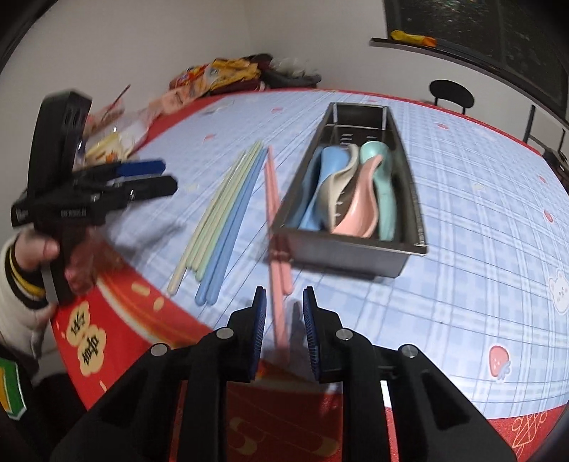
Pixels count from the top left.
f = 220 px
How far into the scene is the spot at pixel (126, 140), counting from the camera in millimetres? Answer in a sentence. The spot at pixel (126, 140) is at a depth of 382 millimeters.
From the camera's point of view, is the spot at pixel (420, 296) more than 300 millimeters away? No
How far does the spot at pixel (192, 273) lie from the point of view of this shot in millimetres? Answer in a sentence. From where the picture was taken, the spot at pixel (192, 273) is about 172 millimeters away.
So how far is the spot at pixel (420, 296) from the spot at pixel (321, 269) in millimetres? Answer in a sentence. The distance separating the spot at pixel (420, 296) and the spot at pixel (321, 269) is roughly 77 millimeters.
